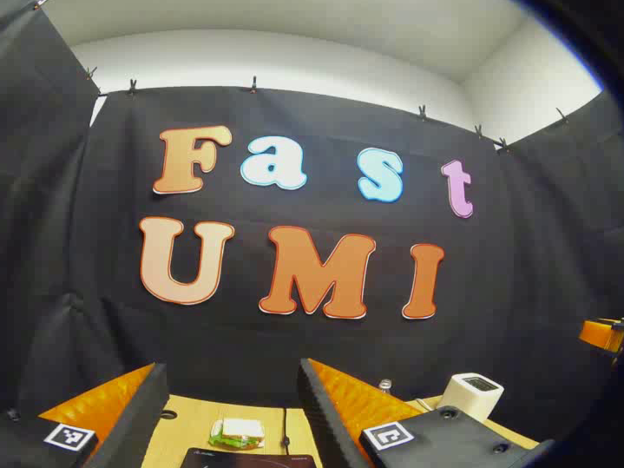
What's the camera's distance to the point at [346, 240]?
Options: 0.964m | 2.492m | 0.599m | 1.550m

0.964m

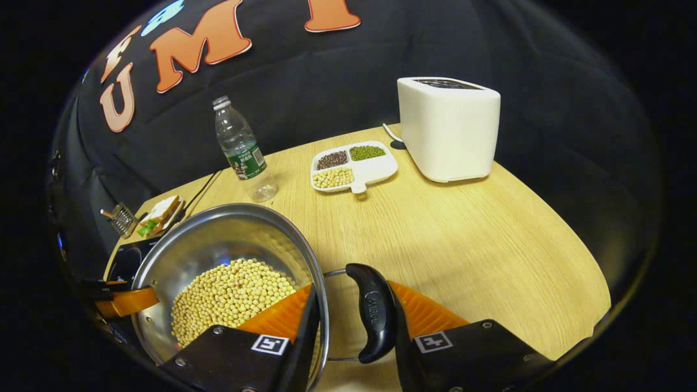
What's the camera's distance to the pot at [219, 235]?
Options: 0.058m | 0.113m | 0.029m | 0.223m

0.223m

